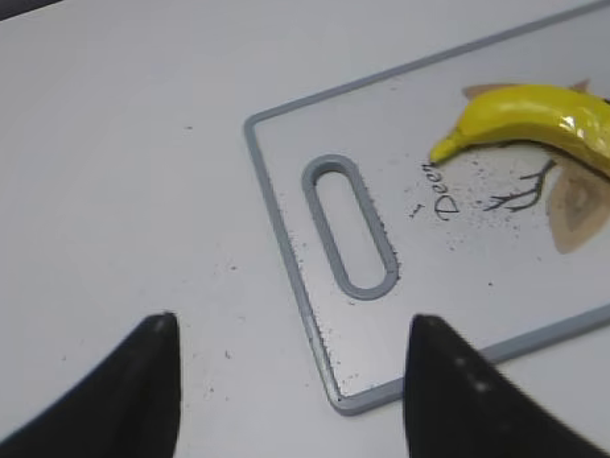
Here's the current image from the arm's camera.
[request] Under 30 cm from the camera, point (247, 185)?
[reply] No.
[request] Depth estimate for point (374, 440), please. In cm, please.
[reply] Approximately 36.9 cm.
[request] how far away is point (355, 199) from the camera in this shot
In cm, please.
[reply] Approximately 43.9 cm.
